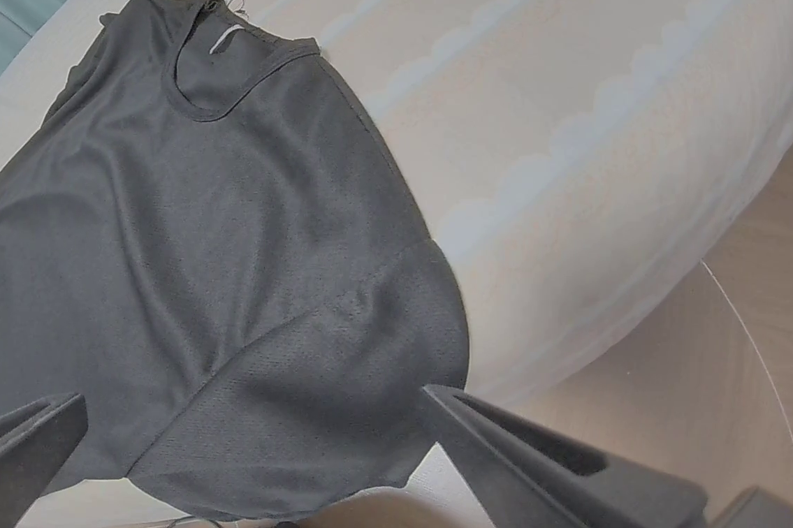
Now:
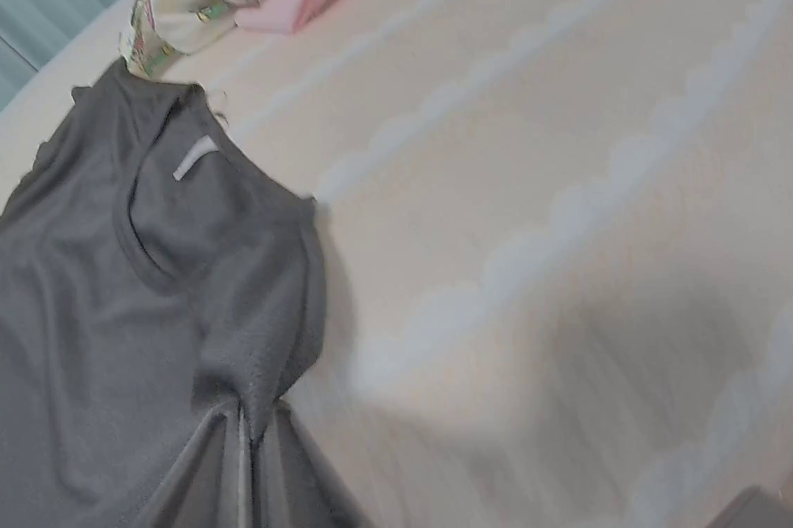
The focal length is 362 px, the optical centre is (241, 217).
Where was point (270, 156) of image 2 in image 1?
[284, 27]
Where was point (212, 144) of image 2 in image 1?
[238, 26]
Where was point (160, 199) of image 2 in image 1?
[201, 67]
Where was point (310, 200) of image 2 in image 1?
[315, 43]
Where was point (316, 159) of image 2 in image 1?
[318, 22]
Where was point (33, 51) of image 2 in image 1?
[28, 19]
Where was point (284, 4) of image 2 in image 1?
out of view
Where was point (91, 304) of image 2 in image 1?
[151, 147]
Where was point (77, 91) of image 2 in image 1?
[107, 17]
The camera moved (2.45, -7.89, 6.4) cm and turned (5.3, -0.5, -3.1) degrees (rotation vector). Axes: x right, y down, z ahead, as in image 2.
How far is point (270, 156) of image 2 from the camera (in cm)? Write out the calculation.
Match in image 1: (284, 27)
Lens distortion: too large to triangulate
Depth by eye ≈ 18.7 cm
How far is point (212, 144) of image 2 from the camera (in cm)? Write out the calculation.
Match in image 1: (238, 26)
Lens distortion: too large to triangulate
Depth by eye ≈ 21.0 cm
